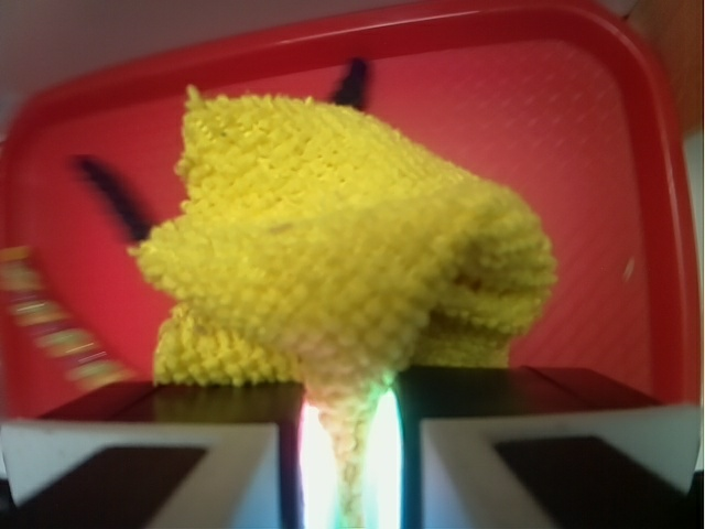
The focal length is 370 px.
Query: If I'm looking through this camera, how far away is pixel [104, 92]?
A) 7.0 centimeters
B) 10.1 centimeters
C) 14.5 centimeters
D) 20.7 centimeters
Result: D
Query: If I'm looking through this camera, how far away is pixel [659, 244]?
A) 25.8 centimeters
B) 16.4 centimeters
Result: B
Query: If I'm looking through this camera, how far away is pixel [171, 64]?
A) 20.0 centimeters
B) 32.5 centimeters
Result: A
Query: If I'm looking through this camera, how far away is pixel [657, 130]?
A) 26.2 centimeters
B) 71.7 centimeters
C) 43.3 centimeters
D) 15.8 centimeters
Result: D
Query: If I'm looking through this camera, how far away is pixel [416, 22]?
A) 11.1 centimeters
B) 46.3 centimeters
C) 28.8 centimeters
D) 17.8 centimeters
Result: D
Query: If I'm looking through this camera, how far away is pixel [508, 175]?
A) 12.0 centimeters
B) 18.1 centimeters
Result: B
Query: Depth of pixel [58, 190] from the viewer?
A) 44.3 centimeters
B) 21.9 centimeters
Result: B
Query: I need the actual distance from pixel [58, 190] to pixel [657, 130], not the on-screen one.
A) 68.9 centimeters
B) 48.1 centimeters
C) 23.5 centimeters
D) 33.6 centimeters
Result: D
